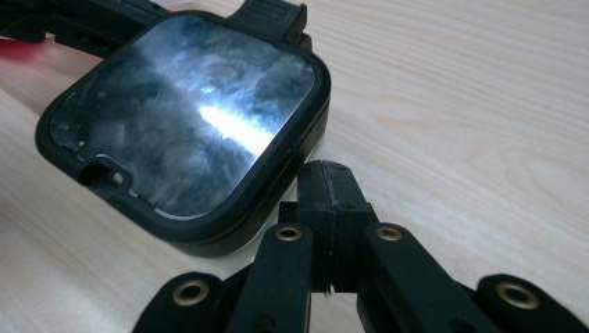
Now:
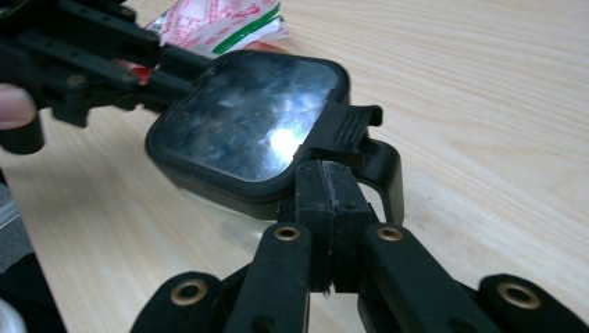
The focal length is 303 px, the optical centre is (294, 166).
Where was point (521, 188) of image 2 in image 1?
[443, 161]
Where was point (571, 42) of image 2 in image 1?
[472, 15]
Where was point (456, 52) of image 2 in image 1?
[374, 22]
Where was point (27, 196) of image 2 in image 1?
out of view
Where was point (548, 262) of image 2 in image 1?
[469, 233]
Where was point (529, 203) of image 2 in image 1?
[451, 176]
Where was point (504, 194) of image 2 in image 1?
[429, 170]
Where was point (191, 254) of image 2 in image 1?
[92, 281]
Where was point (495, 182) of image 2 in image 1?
[420, 158]
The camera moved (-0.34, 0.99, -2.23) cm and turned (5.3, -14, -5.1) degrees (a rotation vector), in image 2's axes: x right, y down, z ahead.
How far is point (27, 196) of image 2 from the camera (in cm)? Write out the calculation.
In image 1: out of view, so can't triangulate
Estimated depth ≈ 24.6 cm
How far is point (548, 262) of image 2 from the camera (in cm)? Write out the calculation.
In image 1: (469, 233)
Lens distortion: small
With the camera's turn undone = (469, 233) rotated by (-5.3, 14, 5.1) degrees = (585, 303)
Shift in y = 303 - 262 = 41 px
Pixels from centre = 303 - 166 = 137 px
Depth = (focal length × move down - pixels from centre × move ahead) / shift = (303 × 0.99 - 137 × (-2.23)) / 41 = (299.97 - (-305.51)) / 41 = 605.48 / 41 = 14.8 cm
